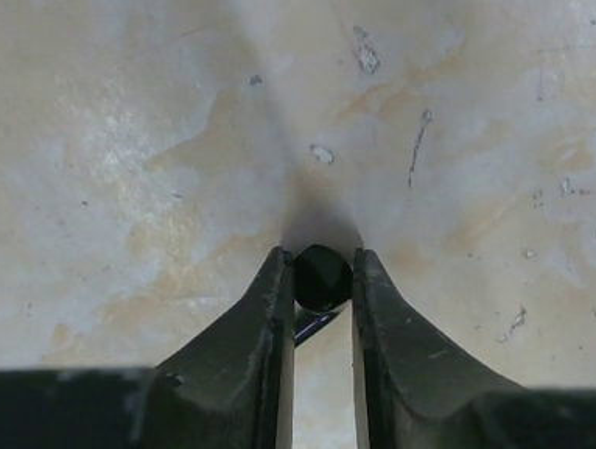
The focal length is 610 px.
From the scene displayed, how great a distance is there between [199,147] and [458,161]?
0.197 feet

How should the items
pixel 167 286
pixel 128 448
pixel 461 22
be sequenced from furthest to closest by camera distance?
pixel 167 286 > pixel 461 22 > pixel 128 448

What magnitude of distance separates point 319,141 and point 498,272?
56mm

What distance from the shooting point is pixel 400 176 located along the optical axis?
14.1 cm

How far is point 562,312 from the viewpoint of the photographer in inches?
6.12

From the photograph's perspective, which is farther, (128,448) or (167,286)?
(167,286)

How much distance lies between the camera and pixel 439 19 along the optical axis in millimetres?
125

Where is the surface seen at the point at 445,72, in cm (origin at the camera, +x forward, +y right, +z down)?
(13.0, 3.2, -3.3)

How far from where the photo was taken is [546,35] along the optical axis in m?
0.125

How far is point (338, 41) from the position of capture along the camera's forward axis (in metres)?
0.128

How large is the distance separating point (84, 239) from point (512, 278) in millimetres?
108

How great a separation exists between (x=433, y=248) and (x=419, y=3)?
0.192ft

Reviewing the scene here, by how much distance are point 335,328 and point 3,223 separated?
0.288 ft

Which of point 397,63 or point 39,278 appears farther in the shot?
point 39,278

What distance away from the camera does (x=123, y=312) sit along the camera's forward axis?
0.538ft

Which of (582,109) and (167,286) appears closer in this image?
(582,109)

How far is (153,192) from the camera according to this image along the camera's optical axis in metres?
0.147

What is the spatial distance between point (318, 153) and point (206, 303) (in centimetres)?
5.1

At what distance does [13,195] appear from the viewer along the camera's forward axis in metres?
0.150

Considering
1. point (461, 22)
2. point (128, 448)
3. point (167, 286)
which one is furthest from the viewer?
point (167, 286)

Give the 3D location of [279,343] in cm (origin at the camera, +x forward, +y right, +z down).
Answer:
(9.4, -0.3, 1.8)

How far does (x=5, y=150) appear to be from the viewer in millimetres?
145

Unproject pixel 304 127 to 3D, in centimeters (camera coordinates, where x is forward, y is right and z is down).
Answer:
(13.8, 0.1, -2.2)
